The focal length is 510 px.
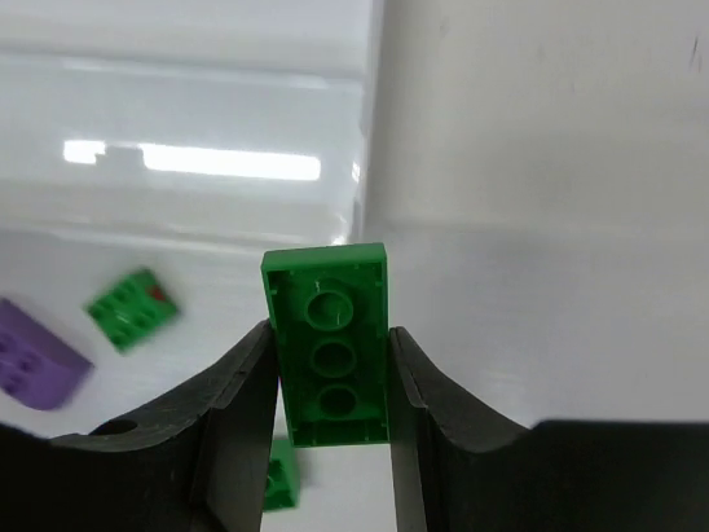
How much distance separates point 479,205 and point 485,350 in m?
0.074

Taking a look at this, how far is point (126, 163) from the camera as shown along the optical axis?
0.244 meters

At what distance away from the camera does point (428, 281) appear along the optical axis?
0.828 ft

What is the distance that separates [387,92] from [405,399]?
0.177 metres

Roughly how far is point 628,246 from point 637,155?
43 millimetres

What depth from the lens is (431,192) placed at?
24.4cm

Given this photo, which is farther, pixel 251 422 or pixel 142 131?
pixel 142 131

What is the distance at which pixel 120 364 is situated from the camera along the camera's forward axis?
0.882 feet

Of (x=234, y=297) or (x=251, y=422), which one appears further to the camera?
(x=234, y=297)

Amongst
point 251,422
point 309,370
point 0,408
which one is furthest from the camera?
point 0,408

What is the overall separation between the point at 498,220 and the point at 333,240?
0.264 feet

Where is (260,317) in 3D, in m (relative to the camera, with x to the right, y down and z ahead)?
(-0.048, 0.027, 0.260)

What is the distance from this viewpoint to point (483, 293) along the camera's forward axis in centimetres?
25.2

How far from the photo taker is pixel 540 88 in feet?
0.762

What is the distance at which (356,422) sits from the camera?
150mm

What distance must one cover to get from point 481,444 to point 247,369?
0.055 meters

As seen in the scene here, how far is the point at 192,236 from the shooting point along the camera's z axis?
0.252m

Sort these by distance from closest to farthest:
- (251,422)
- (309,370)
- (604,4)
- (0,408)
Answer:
(251,422) → (309,370) → (604,4) → (0,408)

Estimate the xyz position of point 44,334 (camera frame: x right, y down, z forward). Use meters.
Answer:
(-0.162, 0.036, 0.263)

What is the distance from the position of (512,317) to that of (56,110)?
24.3 centimetres

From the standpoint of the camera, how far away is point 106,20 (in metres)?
0.230

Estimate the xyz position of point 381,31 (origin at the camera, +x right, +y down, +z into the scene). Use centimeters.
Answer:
(1.2, -10.4, 22.6)
